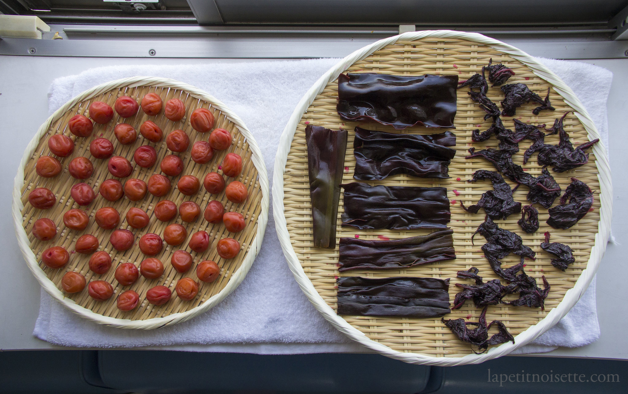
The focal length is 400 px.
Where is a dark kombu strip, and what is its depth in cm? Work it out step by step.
Location: (325, 180)
Edges: (325, 128), (325, 247)
Size in the image = 247 − 128 = 119 px
True size ≈ 15.1 cm
Depth = focal length × true size ÷ size in the image = 400 × 15.1 ÷ 119 = 50.8 cm
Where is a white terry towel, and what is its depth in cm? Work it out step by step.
Location: (271, 275)
Edges: (43, 293), (605, 134)
Size in the image = √((605 − 43)² + (293 − 134)²) = 584 px
True size ≈ 82.8 cm
Depth = focal length × true size ÷ size in the image = 400 × 82.8 ÷ 584 = 56.7 cm
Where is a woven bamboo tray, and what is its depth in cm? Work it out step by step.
Location: (458, 189)
Edges: (363, 48), (521, 345)
Size in the image = √((521 − 363)² + (345 − 48)²) = 336 px
True size ≈ 43.4 cm
Depth = focal length × true size ÷ size in the image = 400 × 43.4 ÷ 336 = 51.7 cm
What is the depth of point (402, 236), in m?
0.514
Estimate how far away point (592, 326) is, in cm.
55.5
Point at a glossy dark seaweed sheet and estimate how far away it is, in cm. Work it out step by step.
Location: (397, 99)
Edges: (338, 95), (455, 102)
Size in the image = √((455 − 338)² + (102 − 95)²) = 117 px
True size ≈ 15.1 cm
Depth = focal length × true size ÷ size in the image = 400 × 15.1 ÷ 117 = 51.6 cm
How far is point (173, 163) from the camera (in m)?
0.525
